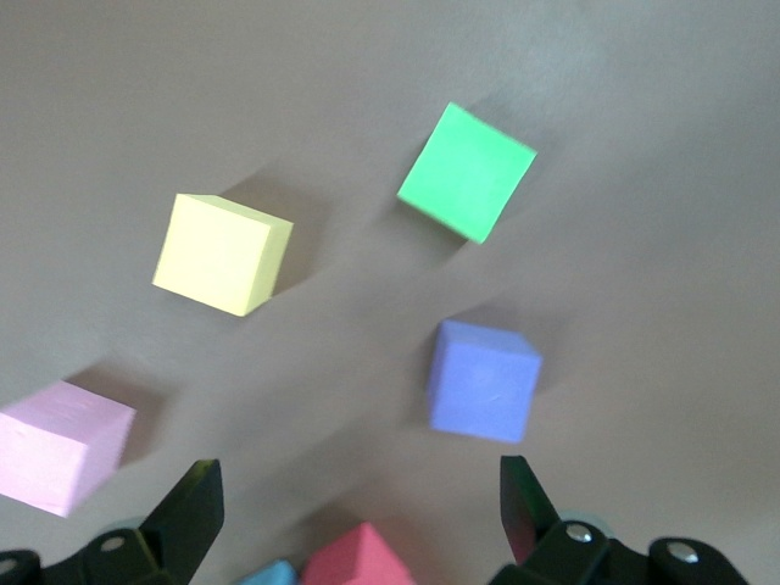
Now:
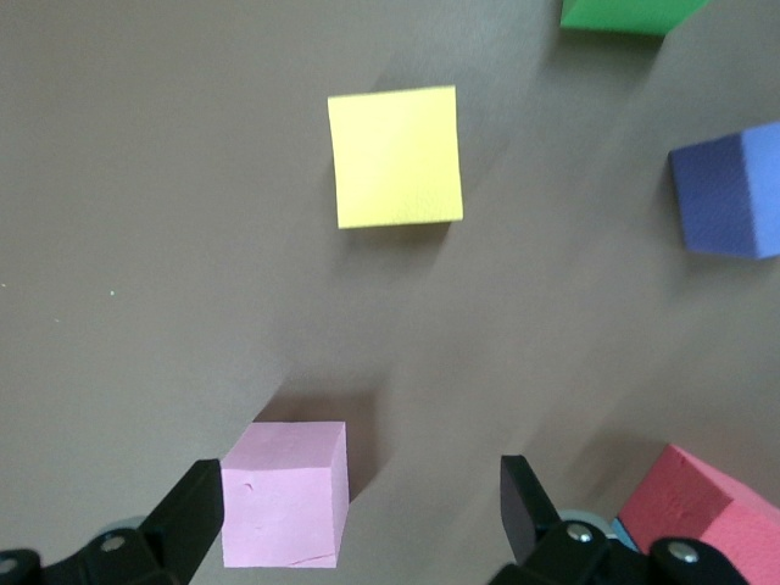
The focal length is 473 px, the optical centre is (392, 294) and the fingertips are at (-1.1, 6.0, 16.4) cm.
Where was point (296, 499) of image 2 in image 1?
[51, 457]
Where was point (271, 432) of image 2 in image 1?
[70, 395]
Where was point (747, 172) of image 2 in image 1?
[443, 370]
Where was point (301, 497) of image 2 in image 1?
[55, 457]
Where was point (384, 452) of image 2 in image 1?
[156, 443]
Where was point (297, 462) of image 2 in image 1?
[68, 431]
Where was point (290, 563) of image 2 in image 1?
[30, 501]
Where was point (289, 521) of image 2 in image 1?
[40, 470]
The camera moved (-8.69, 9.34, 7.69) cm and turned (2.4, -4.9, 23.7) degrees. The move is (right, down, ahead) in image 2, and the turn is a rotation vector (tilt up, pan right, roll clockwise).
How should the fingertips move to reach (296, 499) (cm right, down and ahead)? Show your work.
Match in image 1: (51, 457)
Lens distortion: small
With the camera's turn undone = (51, 457) rotated by (-2.4, 4.9, -23.7) degrees = (195, 583)
Parallax in x = 195 - 296 = -101 px
Pixels from centre = 195 - 392 = -197 px
Depth = (focal length × move right - pixels from centre × move ahead) / parallax = (473 × (-8.69) - (-197) × 7.69) / (-101) = (-4110.37 - (-1514.93)) / (-101) = -2595.44 / (-101) = 25.7 cm
Right of the camera = (x - centre x) × depth / focal length = (296 - 392) × 25.7 / 473 = -5.2 cm
Down from the camera = (y - centre y) × depth / focal length = (499 - 294) × 25.7 / 473 = 11.1 cm
From the fingertips = (right, down, depth) - fingertips = (-5.2, 11.1, 25.7) - (-1.1, 6.0, 16.4) = (-4.1, 5.1, 9.3) cm
Between the fingers? no
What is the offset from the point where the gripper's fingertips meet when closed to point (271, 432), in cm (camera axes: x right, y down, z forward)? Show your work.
Match in image 1: (70, 395)
Lens distortion: small
With the camera's turn undone = (70, 395) rotated by (-2.4, 4.9, -23.7) degrees = (189, 520)
Parallax in y = 520 - 432 = 88 px
Pixels from centre = 520 - 294 = 226 px
Depth = (focal length × move down - pixels from centre × move ahead) / parallax = (473 × 9.34 - 226 × 7.69) / 88 = (4417.82 - 1737.94) / 88 = 2679.88 / 88 = 30.5 cm
Right of the camera = (x - centre x) × depth / focal length = (271 - 392) × 30.5 / 473 = -7.8 cm
Down from the camera = (y - centre y) × depth / focal length = (432 - 294) × 30.5 / 473 = 8.9 cm
From the fingertips = (right, down, depth) - fingertips = (-7.8, 8.9, 30.5) - (-1.1, 6.0, 16.4) = (-6.7, 2.9, 14.1) cm
Between the fingers? no
